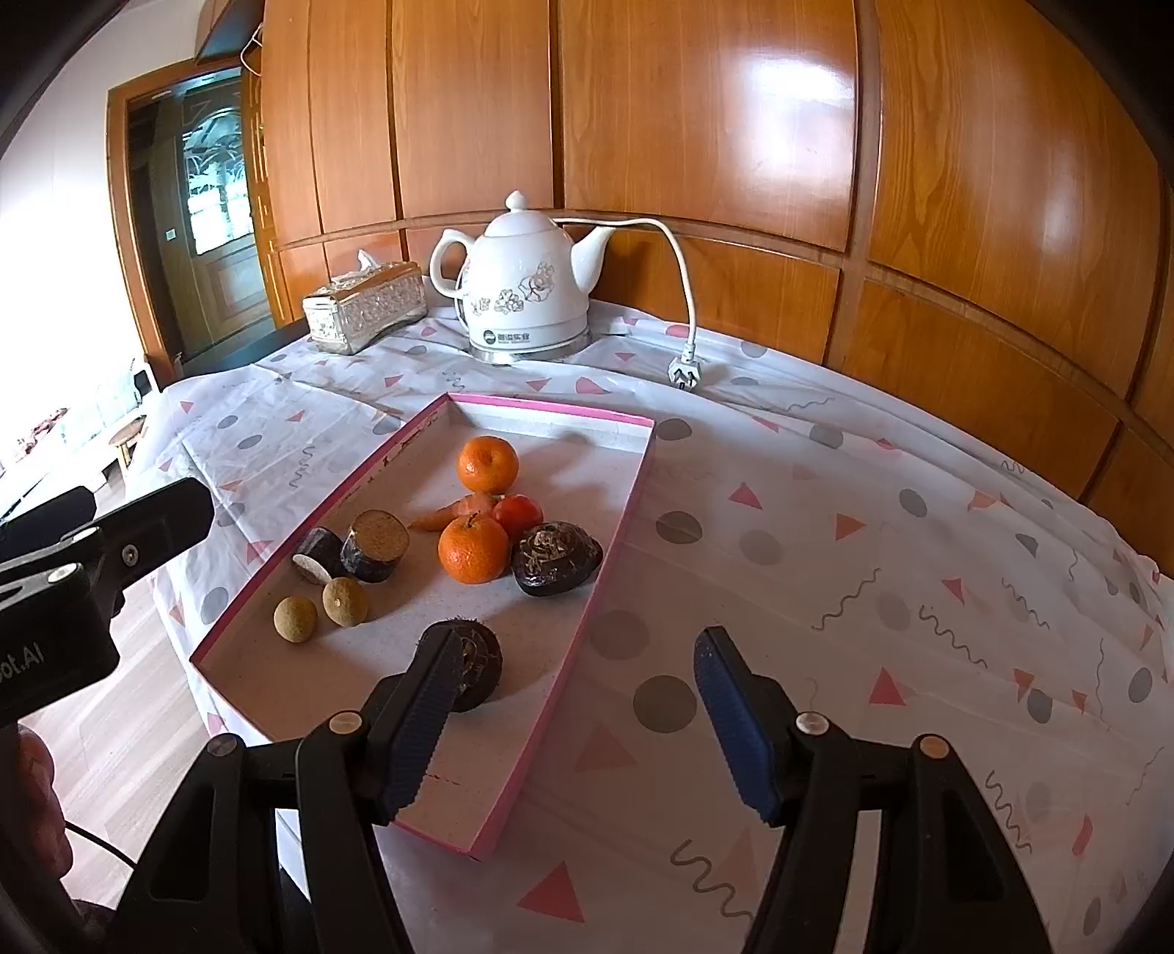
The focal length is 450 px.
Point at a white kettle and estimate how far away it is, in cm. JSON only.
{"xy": [523, 282], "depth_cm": 42.9}
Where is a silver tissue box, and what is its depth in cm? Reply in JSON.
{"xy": [348, 312], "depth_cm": 53.6}
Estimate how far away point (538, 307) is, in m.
0.448
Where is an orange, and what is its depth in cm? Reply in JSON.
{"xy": [486, 465], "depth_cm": 28.7}
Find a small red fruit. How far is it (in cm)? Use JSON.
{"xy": [515, 511], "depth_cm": 26.2}
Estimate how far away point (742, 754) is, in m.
0.076
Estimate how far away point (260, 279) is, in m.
2.895
